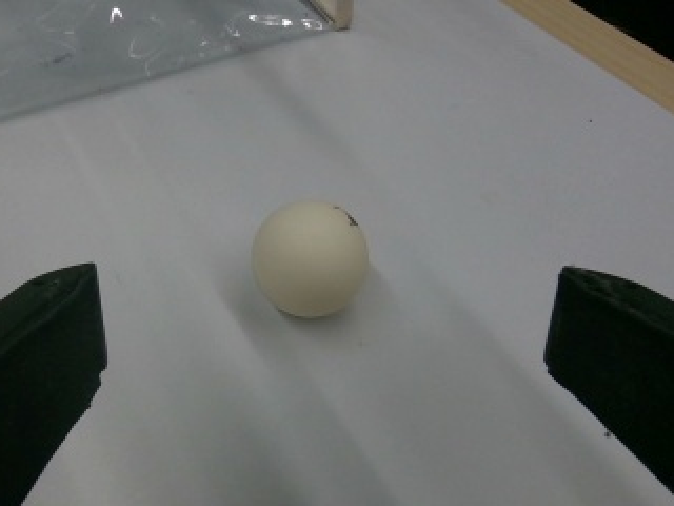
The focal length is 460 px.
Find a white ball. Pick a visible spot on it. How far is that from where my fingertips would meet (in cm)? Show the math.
Where the fingertips would meet: pixel (321, 279), depth ~ 11.2 cm
White ball: pixel (310, 247), depth ~ 14.1 cm
Ahead = object depth - fingertip depth = 14.1 - 11.2 = 2.9 cm
Right of the fingertips ~ -0.1 cm
Down from the fingertips ~ -0.8 cm
Distance = sqrt(ahead**2 + right**2 + down**2) = sqrt(2.9**2 + (-0.1)**2 + (-0.8)**2) = 3.0 cm
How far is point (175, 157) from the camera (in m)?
0.206
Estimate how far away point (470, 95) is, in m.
0.247
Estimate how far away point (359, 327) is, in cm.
16.5
